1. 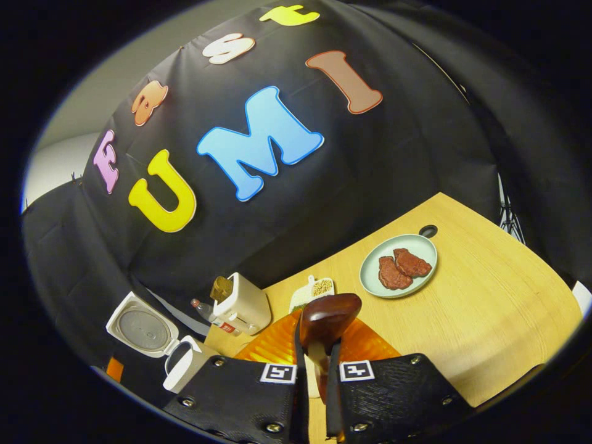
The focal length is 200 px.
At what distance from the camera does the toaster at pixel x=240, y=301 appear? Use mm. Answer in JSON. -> {"answer_mm": 517}
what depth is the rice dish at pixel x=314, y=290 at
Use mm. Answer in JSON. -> {"answer_mm": 549}
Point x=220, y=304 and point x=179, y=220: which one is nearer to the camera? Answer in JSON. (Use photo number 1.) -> {"answer": "point x=220, y=304"}
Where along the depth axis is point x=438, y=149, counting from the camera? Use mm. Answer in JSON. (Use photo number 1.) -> {"answer_mm": 490}
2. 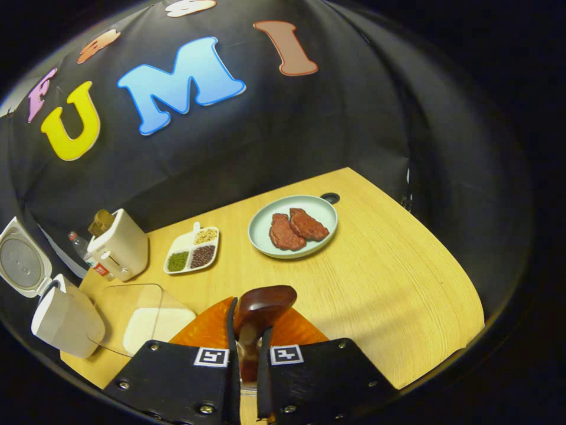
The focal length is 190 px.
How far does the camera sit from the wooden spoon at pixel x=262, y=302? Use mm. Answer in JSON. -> {"answer_mm": 81}
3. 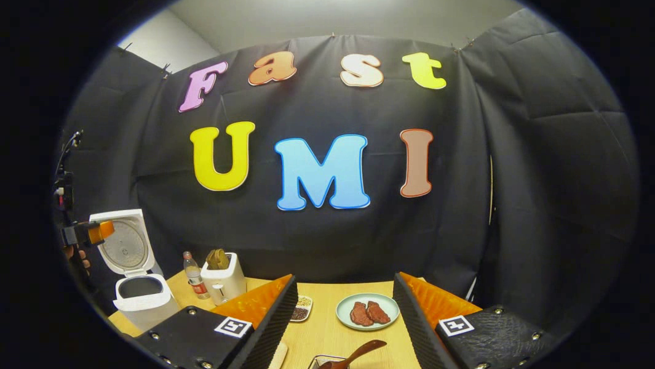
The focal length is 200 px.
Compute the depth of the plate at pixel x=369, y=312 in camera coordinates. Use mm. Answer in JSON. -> {"answer_mm": 454}
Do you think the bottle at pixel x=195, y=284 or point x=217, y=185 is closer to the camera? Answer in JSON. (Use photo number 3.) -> {"answer": "bottle at pixel x=195, y=284"}
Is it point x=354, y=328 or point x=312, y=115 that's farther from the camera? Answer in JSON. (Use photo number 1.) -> {"answer": "point x=312, y=115"}
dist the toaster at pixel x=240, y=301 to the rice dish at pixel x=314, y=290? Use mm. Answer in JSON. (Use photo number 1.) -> {"answer_mm": 221}
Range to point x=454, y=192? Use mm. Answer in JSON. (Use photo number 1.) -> {"answer_mm": 535}
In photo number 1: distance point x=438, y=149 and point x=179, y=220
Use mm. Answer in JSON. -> {"answer_mm": 992}
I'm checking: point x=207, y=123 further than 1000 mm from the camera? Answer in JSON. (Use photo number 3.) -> {"answer": false}
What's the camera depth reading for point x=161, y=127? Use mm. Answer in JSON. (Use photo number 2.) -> {"answer_mm": 420}
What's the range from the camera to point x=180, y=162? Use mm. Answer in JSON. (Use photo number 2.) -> {"answer_mm": 494}
